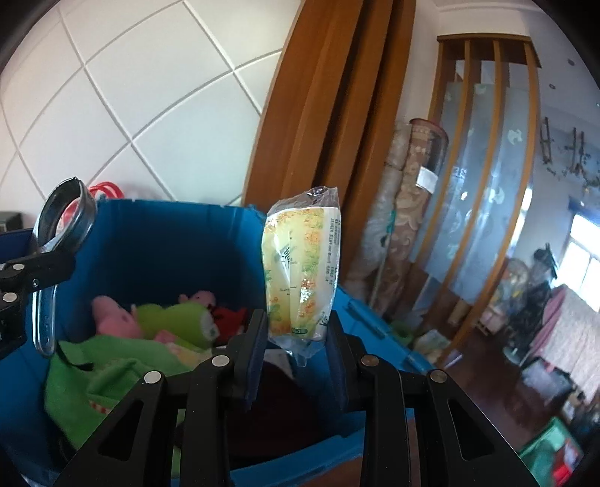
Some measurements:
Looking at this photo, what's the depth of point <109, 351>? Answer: It's 0.202 meters away.
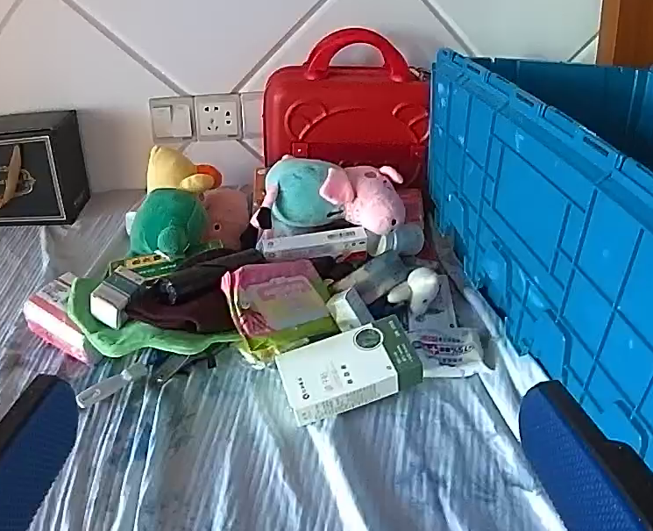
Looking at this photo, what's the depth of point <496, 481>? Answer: It's 0.465 meters away.
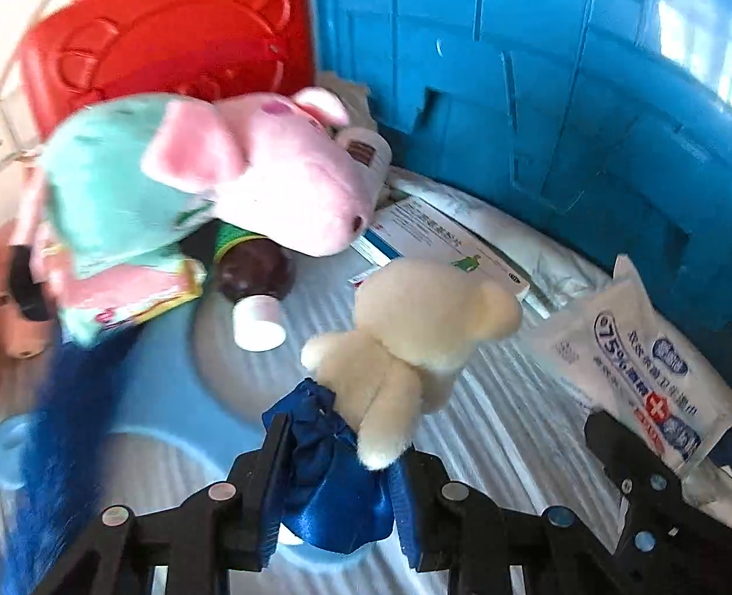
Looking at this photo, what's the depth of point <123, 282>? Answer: It's 0.182 meters away.
